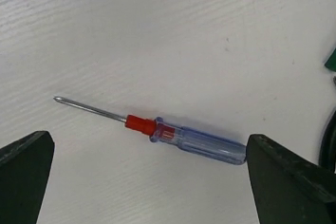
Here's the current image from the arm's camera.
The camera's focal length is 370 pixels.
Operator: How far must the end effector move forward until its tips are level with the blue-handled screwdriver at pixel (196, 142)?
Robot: 7.5 centimetres
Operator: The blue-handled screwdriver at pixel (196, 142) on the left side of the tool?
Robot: no
